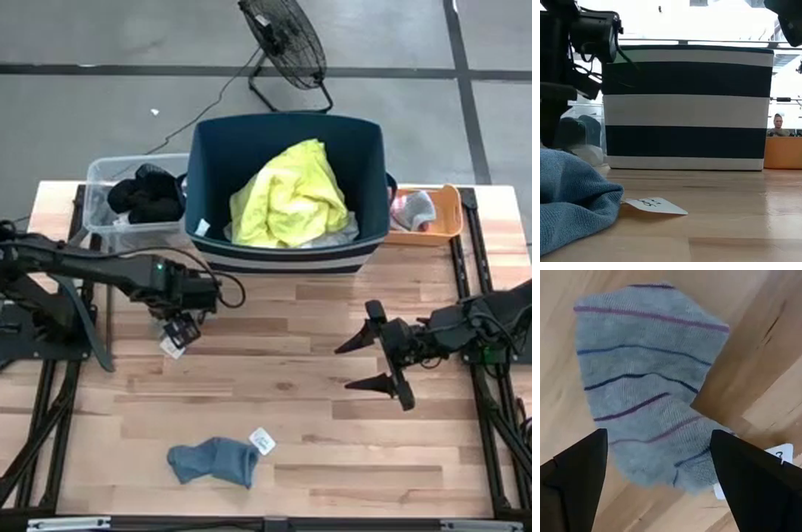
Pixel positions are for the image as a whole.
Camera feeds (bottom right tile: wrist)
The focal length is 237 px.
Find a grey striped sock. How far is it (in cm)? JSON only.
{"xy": [647, 394], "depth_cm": 13.0}
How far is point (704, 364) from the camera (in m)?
0.133
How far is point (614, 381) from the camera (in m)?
0.134
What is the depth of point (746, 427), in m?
0.152
